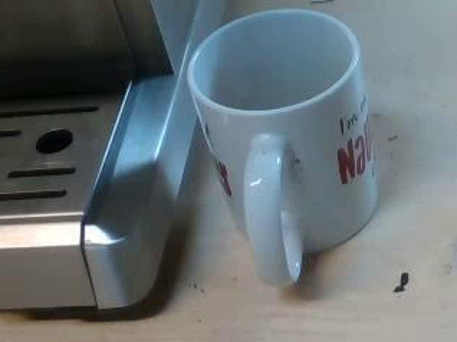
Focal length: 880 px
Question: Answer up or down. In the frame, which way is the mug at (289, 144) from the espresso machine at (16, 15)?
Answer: down

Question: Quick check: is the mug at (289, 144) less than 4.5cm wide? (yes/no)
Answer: no

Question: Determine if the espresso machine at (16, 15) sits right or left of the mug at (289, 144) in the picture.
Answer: left

